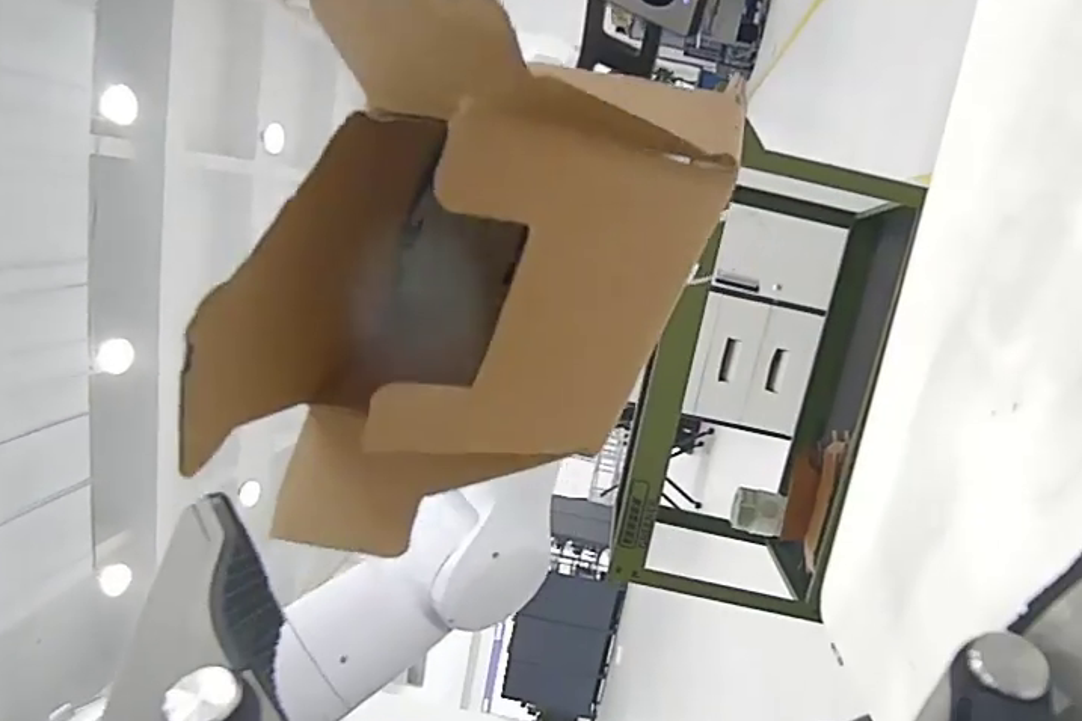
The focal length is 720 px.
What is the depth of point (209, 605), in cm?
9.2
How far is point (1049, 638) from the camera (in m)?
0.079
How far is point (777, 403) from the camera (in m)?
1.910
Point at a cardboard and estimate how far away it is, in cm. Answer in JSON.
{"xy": [461, 294], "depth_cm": 18.0}
